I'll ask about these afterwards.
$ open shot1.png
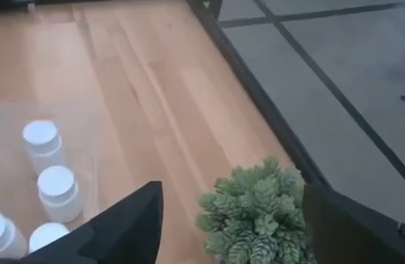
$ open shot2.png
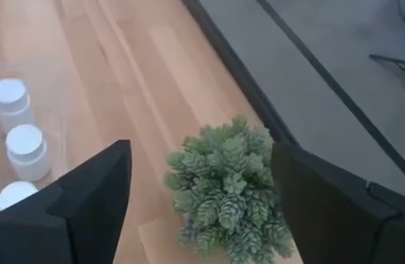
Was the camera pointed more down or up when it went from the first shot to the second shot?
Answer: Down
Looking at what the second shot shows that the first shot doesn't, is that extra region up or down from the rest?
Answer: Down
